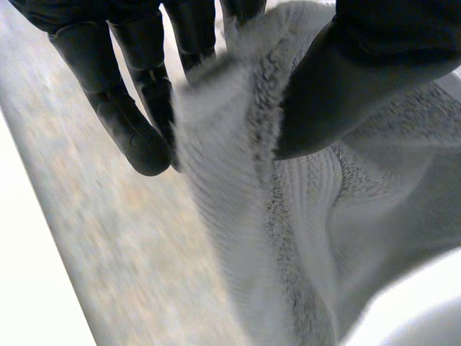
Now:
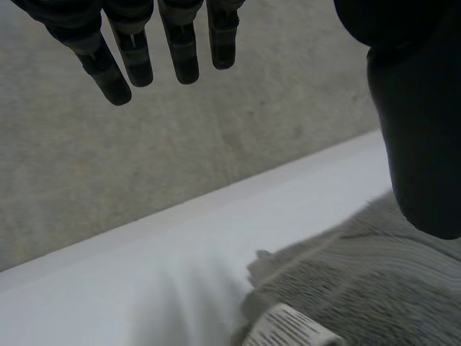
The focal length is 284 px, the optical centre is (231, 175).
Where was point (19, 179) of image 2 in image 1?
[170, 316]
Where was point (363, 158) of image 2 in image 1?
out of view
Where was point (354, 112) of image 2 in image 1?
out of view
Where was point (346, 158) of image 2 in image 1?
out of view
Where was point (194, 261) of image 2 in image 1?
out of view
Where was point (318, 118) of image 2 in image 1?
out of view
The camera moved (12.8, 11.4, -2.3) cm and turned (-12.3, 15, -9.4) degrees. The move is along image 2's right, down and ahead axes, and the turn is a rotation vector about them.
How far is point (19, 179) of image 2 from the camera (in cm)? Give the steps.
In image 1: (170, 316)
Lens distortion: small
Without the rotation = (170, 316) rotated by (12.3, -15, 9.4) degrees = (75, 239)
Shift in y = 239 - 179 = 60 px
Pixels from centre = 239 - 175 = 64 px
Depth = (focal length × move down - pixels from centre × move ahead) / shift = (284 × 11.4 - 64 × (-2.3)) / 60 = (3237.6 - (-147.2)) / 60 = 3384.8 / 60 = 56.4 cm
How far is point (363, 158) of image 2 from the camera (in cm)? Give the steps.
In image 1: out of view, so can't triangulate
Estimated depth ≈ 60.2 cm
